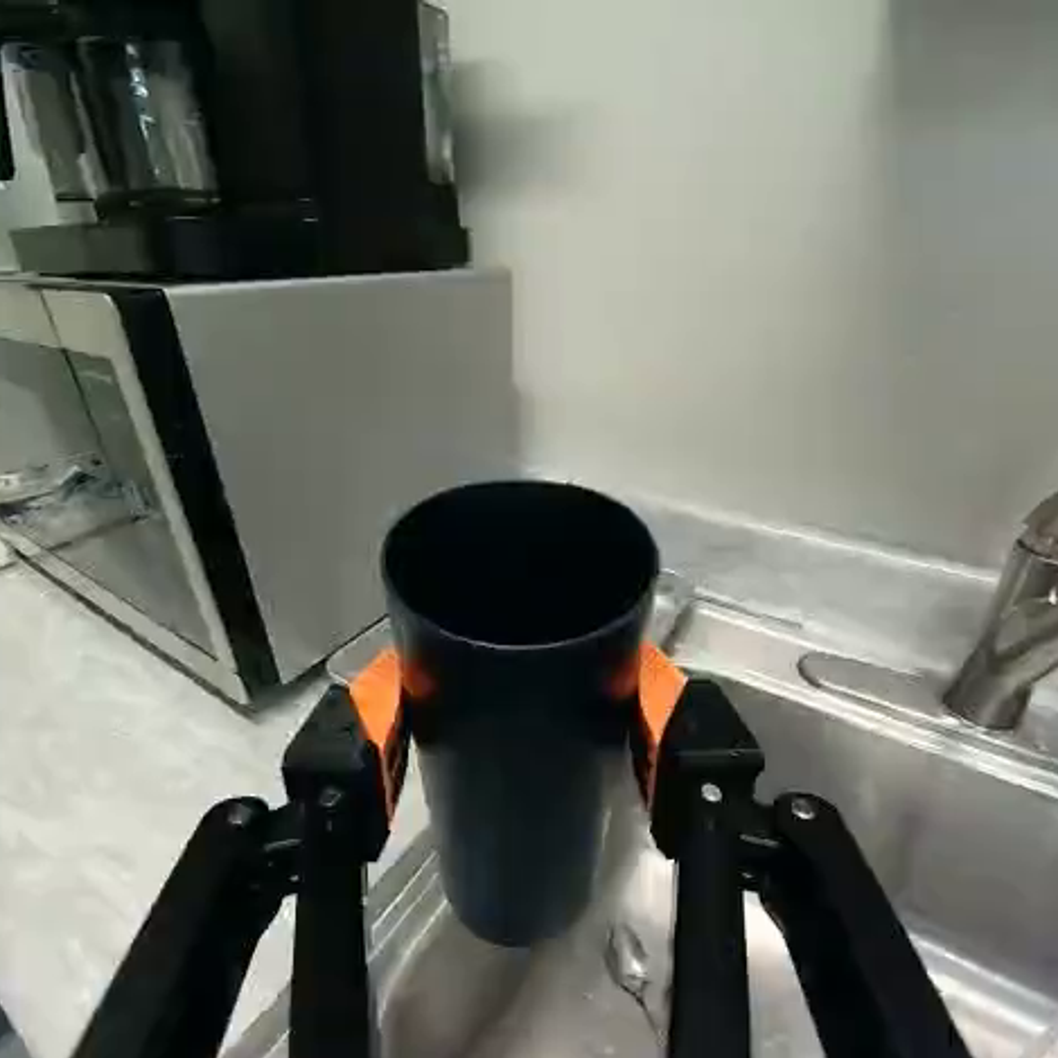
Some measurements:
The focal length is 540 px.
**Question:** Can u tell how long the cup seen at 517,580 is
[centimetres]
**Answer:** 17.2 centimetres

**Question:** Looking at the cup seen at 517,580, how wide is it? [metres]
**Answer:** 0.065 metres

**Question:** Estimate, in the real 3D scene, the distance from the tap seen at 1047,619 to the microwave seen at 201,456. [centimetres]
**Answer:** 55.0 centimetres

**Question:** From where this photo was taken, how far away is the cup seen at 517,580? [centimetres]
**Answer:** 19.7 centimetres

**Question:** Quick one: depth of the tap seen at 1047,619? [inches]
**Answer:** 13.5 inches

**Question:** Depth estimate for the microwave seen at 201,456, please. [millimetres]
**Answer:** 333 millimetres

